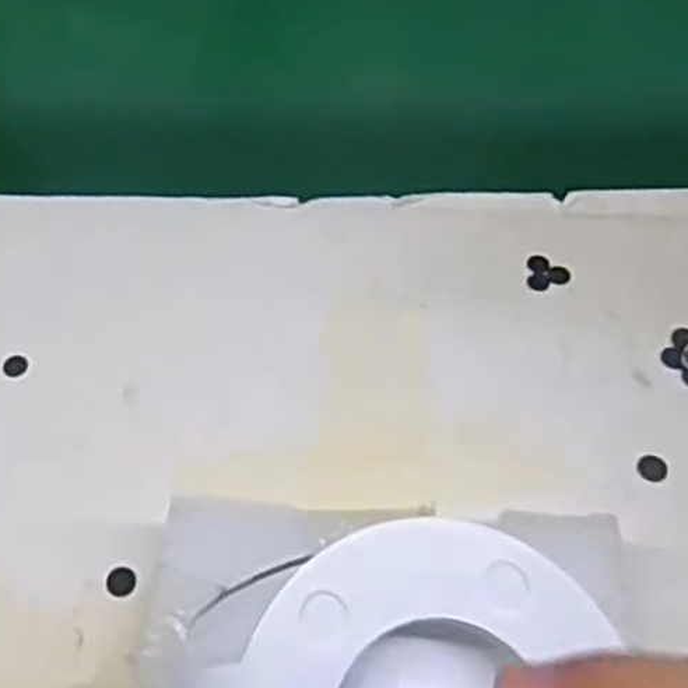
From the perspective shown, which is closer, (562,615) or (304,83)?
(562,615)

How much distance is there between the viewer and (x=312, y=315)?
0.410 metres

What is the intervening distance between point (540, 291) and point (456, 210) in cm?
5.4

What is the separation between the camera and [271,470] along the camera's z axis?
374mm

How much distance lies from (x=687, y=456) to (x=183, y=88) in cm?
109.4

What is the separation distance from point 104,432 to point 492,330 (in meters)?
0.166

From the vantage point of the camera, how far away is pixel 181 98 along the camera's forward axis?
133.3 centimetres

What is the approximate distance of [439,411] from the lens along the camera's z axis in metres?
0.389

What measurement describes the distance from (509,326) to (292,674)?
0.233 meters

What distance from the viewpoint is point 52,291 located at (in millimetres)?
419

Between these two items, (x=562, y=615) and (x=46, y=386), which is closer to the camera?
(x=562, y=615)

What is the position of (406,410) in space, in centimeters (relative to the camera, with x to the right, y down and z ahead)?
(2.4, 2.5, 38.9)

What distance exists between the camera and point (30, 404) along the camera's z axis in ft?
1.295

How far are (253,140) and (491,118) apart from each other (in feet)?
1.136

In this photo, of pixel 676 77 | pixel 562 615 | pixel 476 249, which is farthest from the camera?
pixel 676 77

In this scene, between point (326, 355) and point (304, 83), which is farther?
point (304, 83)

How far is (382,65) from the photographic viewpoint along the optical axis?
1334 millimetres

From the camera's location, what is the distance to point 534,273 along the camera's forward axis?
1.407 ft

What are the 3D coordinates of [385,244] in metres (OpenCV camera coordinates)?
(0.018, -0.045, 0.429)

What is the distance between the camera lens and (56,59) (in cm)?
124.6

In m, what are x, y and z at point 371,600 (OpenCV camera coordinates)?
(0.005, 0.053, 0.212)

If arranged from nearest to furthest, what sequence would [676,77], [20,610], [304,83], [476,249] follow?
1. [20,610]
2. [476,249]
3. [676,77]
4. [304,83]

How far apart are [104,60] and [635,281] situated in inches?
40.49
